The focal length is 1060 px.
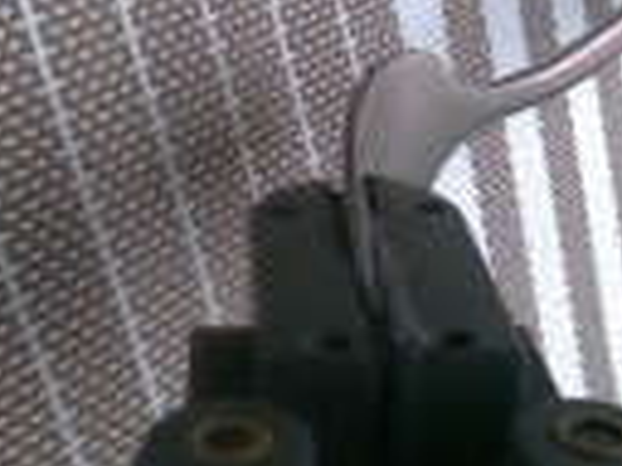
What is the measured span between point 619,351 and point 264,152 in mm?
117

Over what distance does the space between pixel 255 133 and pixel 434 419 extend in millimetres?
69

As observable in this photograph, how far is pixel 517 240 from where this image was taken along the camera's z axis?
7.65 inches

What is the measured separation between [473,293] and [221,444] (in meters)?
0.027

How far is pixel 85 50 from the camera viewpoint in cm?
11.9

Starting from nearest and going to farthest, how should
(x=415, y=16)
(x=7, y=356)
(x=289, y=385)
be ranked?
(x=289, y=385)
(x=7, y=356)
(x=415, y=16)

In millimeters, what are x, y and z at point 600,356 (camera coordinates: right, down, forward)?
(59, 25, 222)

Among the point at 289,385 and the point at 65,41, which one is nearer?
the point at 289,385

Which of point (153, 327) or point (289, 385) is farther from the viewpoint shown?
point (153, 327)

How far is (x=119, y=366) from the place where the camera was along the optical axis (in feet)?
0.419

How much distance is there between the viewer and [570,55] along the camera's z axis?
18.7 cm

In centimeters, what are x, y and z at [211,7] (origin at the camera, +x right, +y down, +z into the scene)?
(-1.3, -2.9, 13.3)

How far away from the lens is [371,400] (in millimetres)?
82

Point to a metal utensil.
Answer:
(551,75)

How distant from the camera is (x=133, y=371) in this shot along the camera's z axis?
0.129 meters

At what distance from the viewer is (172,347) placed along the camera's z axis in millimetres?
134

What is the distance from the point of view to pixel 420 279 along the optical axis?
0.298 feet

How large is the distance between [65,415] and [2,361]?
11mm
